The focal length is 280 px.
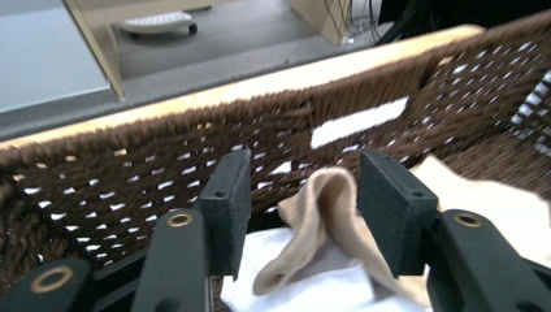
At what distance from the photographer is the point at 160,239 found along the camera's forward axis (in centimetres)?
6.4

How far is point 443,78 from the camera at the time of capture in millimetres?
187

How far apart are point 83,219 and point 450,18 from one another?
4.946 feet

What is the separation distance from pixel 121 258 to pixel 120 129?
0.10 meters

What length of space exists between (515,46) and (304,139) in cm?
16.7

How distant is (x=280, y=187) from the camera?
7.32 inches

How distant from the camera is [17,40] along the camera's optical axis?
3.296ft

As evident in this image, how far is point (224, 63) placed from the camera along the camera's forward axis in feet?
4.88

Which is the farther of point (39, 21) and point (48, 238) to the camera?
point (39, 21)

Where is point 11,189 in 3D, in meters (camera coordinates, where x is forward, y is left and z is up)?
(0.112, 0.106, -0.013)

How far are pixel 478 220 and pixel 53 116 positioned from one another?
1.51 m

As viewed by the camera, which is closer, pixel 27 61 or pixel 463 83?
pixel 463 83

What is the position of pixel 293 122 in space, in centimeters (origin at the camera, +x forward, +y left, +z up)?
(15.6, -0.9, 1.8)

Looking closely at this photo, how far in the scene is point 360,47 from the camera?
5.103 feet

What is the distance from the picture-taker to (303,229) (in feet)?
0.46

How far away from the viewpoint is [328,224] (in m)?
0.17

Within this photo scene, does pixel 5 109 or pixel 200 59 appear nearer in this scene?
pixel 5 109
